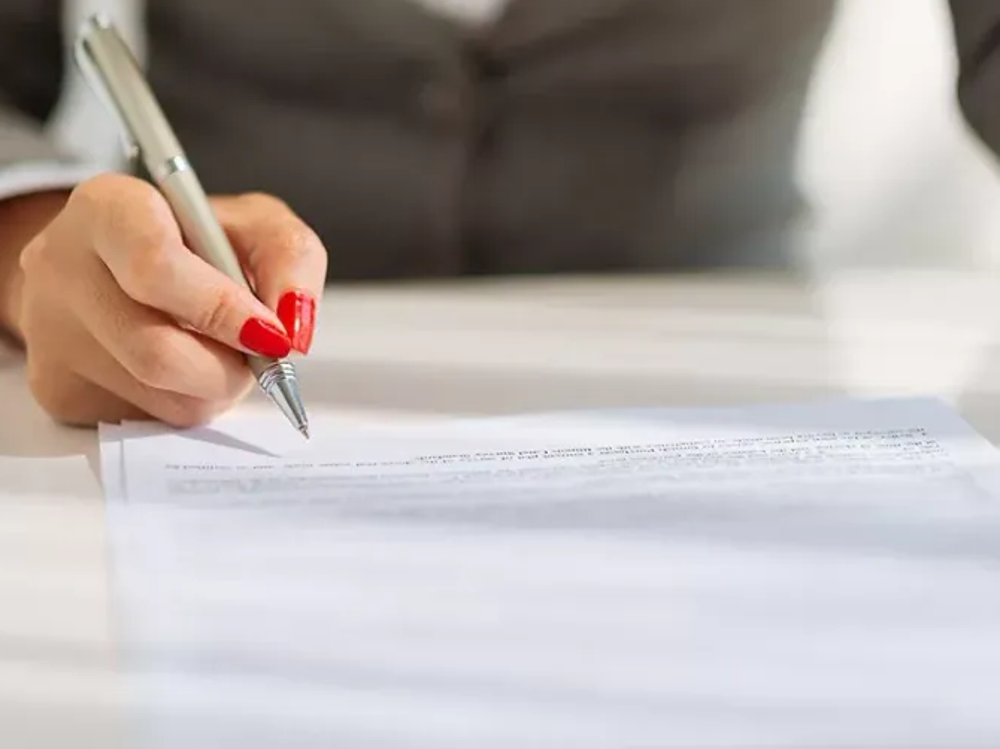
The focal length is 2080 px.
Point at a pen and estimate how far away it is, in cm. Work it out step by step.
Position in the image: (173, 182)
Edge pixels: (87, 21), (308, 433)
Size in pixels = sqrt((308 - 87)**2 + (433 - 21)**2) = 468 px
Actual size ~ 13.2 cm
Distance from the camera = focal length * actual size / size in pixels = 2080 * 13.2 / 468 = 58.7 cm
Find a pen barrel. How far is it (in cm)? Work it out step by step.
Position in the image: (208, 236)
Edge pixels: (172, 164), (270, 367)
Size in pixels = sqrt((270 - 172)**2 + (367 - 164)**2) = 225 px
Actual size ~ 6.2 cm
Distance from the camera = focal length * actual size / size in pixels = 2080 * 6.2 / 225 = 57.3 cm
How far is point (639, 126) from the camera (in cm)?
80.3
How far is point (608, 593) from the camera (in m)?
0.47
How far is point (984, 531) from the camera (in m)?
0.49
